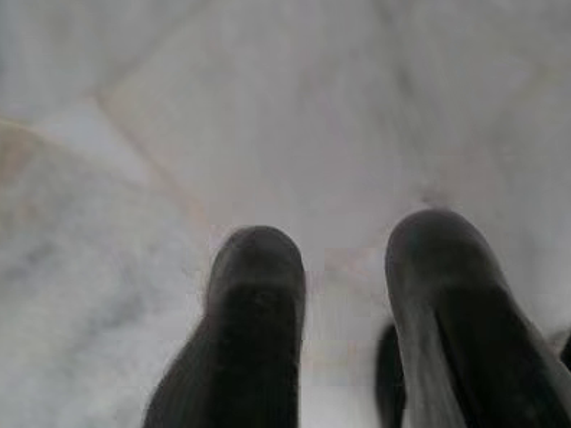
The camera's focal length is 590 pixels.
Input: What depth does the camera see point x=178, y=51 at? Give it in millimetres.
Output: approximately 655 millimetres
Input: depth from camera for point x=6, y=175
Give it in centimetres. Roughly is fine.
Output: approximately 66 centimetres
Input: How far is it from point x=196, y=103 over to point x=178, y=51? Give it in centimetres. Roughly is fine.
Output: approximately 6 centimetres
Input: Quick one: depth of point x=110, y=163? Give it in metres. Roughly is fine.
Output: approximately 0.65 metres
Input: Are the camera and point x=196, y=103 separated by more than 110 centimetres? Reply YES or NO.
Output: NO
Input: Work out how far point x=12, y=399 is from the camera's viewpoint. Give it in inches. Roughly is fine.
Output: approximately 26 inches
